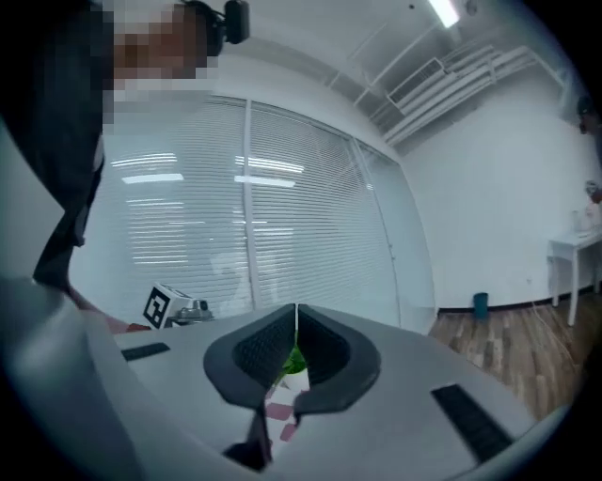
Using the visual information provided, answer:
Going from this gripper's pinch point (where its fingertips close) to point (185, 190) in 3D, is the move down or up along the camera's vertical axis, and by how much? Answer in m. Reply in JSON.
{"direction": "up", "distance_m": 0.271}

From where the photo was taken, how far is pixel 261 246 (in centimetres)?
64.0

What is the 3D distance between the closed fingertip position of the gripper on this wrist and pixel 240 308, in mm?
552

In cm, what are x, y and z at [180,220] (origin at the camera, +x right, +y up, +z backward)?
(-52.3, 7.2, -50.5)

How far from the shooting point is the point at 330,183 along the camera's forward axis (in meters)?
0.968

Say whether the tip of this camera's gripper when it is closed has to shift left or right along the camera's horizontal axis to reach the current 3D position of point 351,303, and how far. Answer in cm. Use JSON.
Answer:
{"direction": "right", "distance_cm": 31.9}

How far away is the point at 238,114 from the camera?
76.1 centimetres

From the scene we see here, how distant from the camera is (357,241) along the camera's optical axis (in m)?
0.939

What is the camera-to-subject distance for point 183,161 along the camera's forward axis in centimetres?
55.3

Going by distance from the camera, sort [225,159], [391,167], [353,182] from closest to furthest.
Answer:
[225,159] → [353,182] → [391,167]

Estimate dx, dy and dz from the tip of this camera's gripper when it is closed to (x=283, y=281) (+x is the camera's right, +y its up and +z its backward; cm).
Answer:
(-7.1, -15.8, -53.8)

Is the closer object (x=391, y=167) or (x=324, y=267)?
(x=324, y=267)

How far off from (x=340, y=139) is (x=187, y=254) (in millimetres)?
1554

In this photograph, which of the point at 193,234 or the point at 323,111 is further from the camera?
the point at 323,111

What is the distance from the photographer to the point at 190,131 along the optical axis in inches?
23.28

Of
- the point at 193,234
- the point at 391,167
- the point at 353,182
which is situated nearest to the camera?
the point at 193,234

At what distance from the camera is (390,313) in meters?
0.935

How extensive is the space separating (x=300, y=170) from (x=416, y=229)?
1678 millimetres

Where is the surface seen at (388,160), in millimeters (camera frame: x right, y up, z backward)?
(1305, 1128, -1729)

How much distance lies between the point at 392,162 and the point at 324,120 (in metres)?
1.327

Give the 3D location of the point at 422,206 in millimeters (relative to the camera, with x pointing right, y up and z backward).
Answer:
(1910, 476, -1771)

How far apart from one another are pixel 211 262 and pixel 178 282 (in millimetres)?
162

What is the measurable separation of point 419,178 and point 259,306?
9.056ft

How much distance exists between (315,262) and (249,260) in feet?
1.120

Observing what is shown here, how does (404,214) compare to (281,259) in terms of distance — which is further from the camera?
(404,214)

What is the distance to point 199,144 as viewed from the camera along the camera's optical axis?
0.606 metres

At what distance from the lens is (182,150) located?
55.7cm
